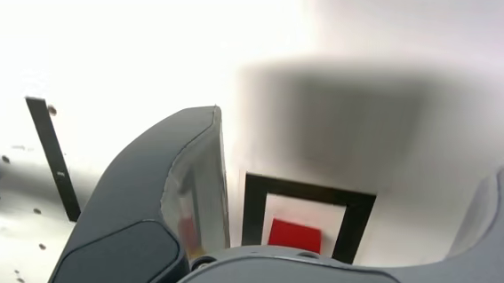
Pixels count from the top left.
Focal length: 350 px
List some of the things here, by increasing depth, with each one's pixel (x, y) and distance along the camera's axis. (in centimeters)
black square frame: [358, 205], 26.2 cm
black strip: [356, 216], 26.8 cm
black strip: [255, 192], 28.2 cm
red block: [283, 233], 29.0 cm
black strip: [37, 107], 29.4 cm

